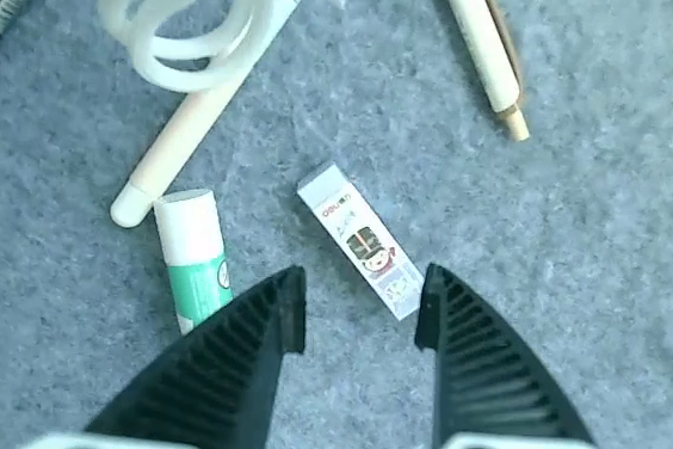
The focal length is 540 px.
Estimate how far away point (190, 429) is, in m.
0.08
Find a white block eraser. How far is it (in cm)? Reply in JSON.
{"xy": [354, 233], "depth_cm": 18.3}
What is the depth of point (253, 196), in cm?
19.3
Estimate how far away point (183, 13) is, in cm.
17.9
